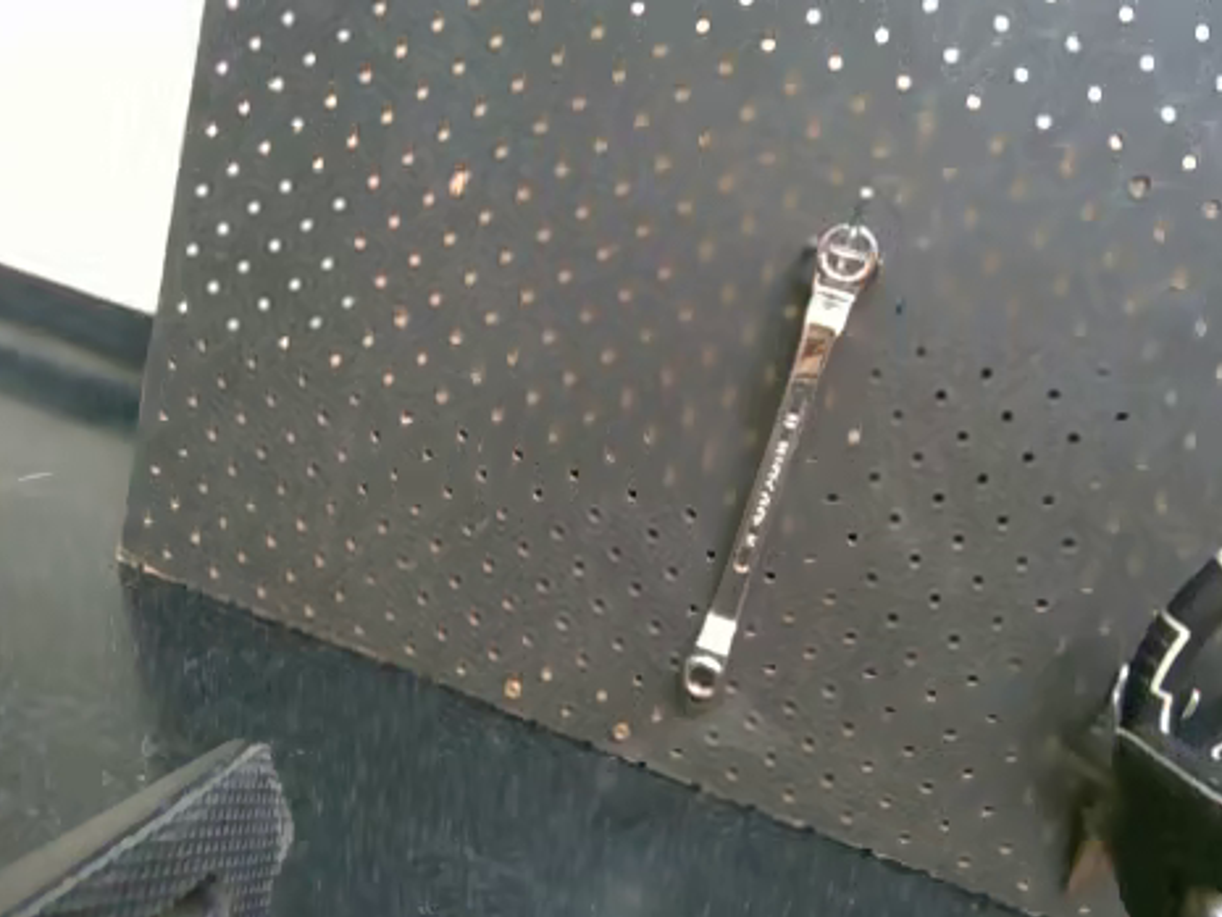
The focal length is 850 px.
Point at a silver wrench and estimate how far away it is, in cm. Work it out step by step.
Location: (844, 253)
Edges: (708, 698), (857, 225)
Size in the image = sqrt((857 - 708)**2 + (698 - 225)**2) = 496 px
Physical size ~ 19.9 cm
Depth = focal length * physical size / size in the image = 850 * 19.9 / 496 = 34.1 cm
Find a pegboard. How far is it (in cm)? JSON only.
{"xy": [1178, 358], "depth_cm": 30.8}
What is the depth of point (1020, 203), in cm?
30.9
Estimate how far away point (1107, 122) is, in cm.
29.9
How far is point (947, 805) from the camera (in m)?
0.356
